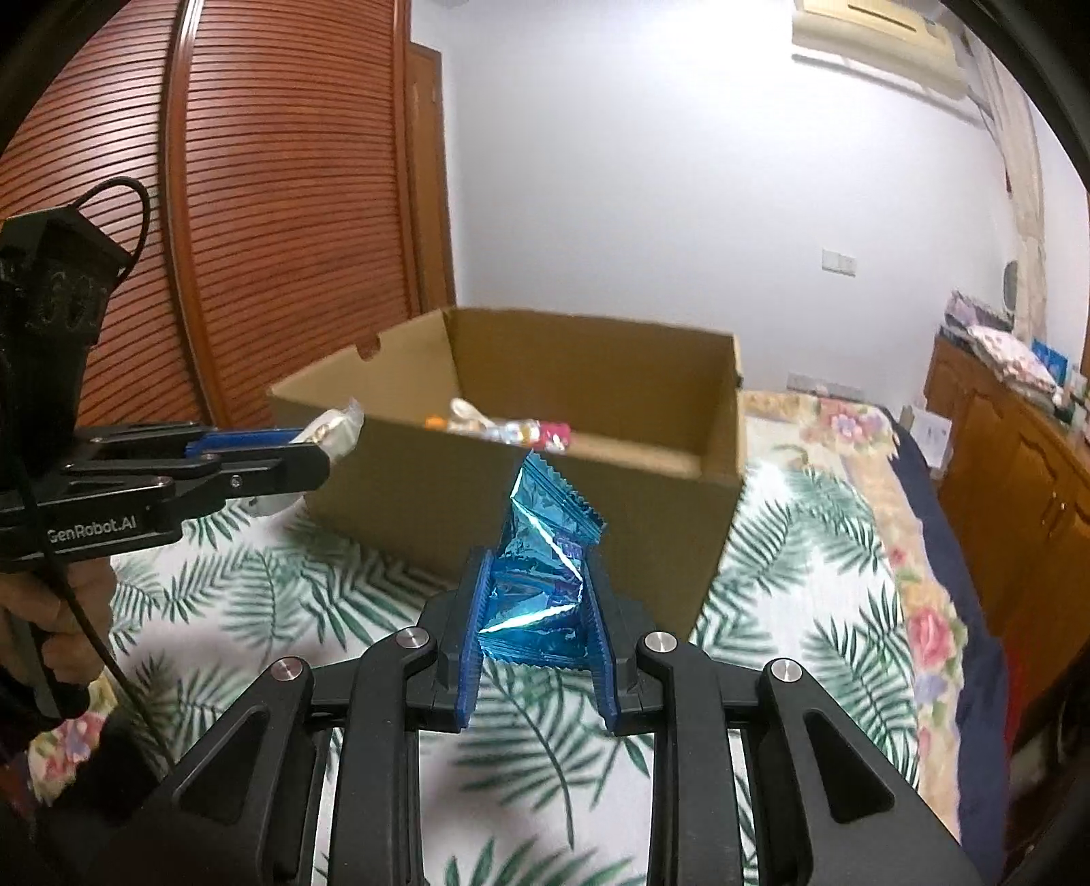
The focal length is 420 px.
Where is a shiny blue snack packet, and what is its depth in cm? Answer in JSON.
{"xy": [539, 579], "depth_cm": 10.6}
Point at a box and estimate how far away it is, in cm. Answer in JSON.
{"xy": [648, 398], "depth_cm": 38.9}
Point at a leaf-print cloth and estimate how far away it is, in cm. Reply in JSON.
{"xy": [528, 798], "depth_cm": 14.8}
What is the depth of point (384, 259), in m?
1.06
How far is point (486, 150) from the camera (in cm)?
177.8
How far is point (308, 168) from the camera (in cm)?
72.9
